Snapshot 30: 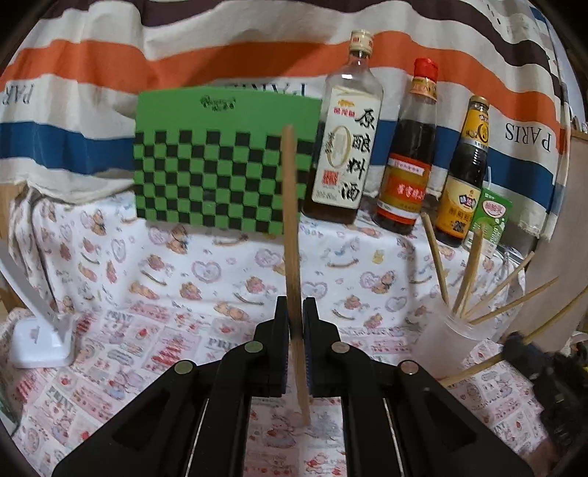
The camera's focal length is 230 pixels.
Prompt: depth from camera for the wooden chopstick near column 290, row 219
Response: 4.1 in

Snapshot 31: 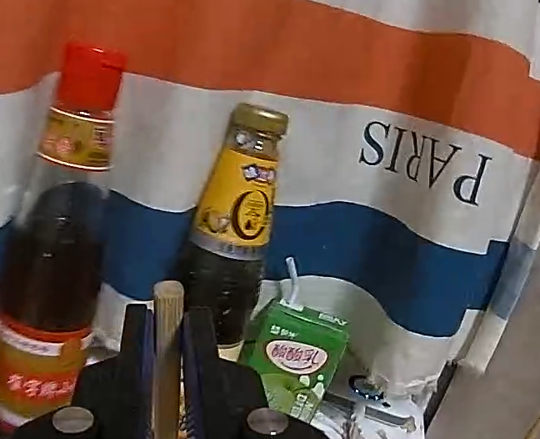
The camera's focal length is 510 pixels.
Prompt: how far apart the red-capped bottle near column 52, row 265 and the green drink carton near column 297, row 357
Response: 7.7 in

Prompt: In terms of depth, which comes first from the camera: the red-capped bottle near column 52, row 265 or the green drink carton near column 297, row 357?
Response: the red-capped bottle

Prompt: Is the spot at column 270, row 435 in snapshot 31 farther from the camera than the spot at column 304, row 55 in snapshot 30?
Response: no

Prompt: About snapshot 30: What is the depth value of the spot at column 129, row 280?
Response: 9.8 in

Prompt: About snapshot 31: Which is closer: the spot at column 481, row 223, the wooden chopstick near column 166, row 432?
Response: the wooden chopstick near column 166, row 432

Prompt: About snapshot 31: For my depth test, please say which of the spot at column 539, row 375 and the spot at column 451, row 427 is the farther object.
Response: the spot at column 451, row 427

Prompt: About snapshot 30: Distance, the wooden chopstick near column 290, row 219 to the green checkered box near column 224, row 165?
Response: 4.5 in

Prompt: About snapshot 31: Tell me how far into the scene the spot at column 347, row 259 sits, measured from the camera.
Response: 16.5 in

